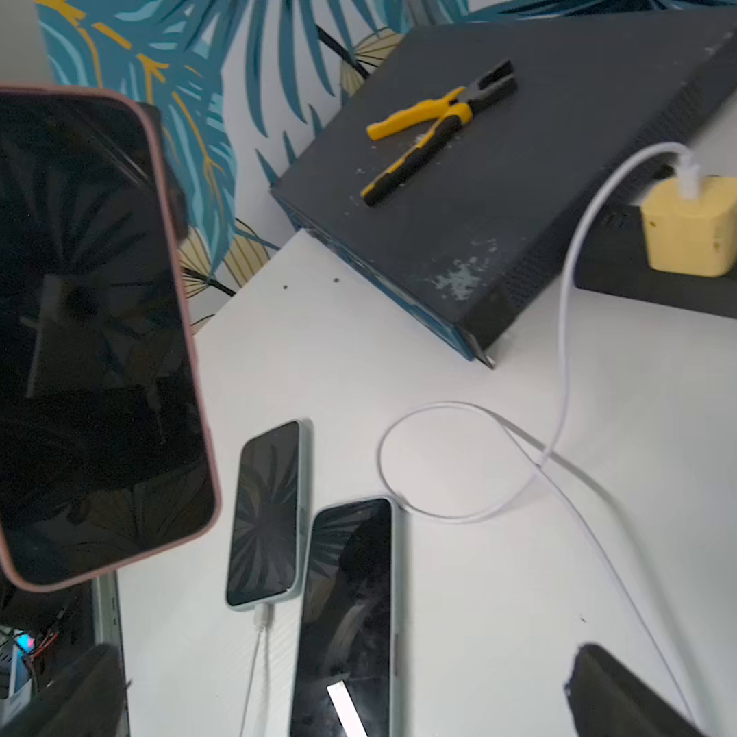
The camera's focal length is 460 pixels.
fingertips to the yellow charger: 0.282 meters
